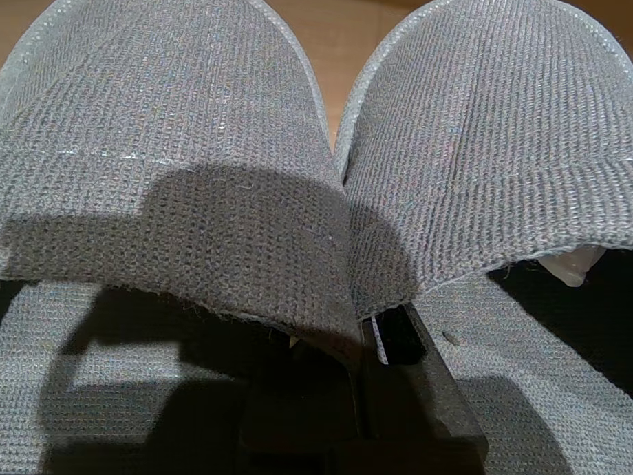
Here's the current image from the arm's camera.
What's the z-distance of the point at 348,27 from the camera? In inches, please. 25.4 inches
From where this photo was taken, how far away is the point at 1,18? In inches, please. 23.4 inches
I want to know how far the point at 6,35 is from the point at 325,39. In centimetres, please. 44.2 centimetres
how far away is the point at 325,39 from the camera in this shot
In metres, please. 0.640 metres
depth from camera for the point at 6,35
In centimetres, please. 59.2 centimetres
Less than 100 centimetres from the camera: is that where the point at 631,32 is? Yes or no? yes
